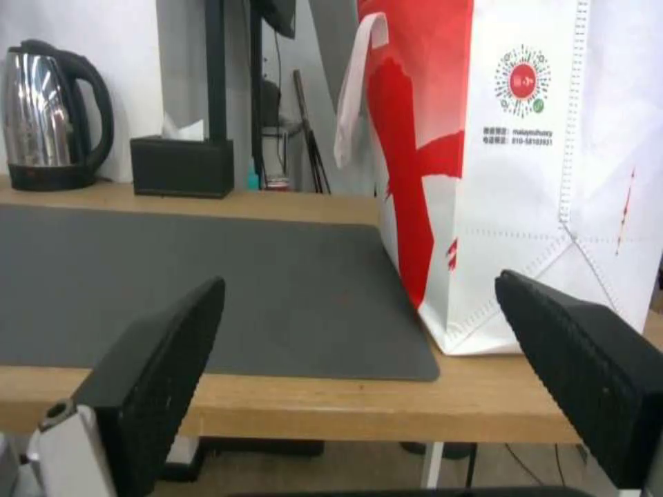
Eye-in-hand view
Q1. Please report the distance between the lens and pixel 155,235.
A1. Looks like 21.9 inches.

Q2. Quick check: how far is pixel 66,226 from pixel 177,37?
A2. approx 19.2 inches

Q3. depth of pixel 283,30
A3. Depth: 58.2 inches.

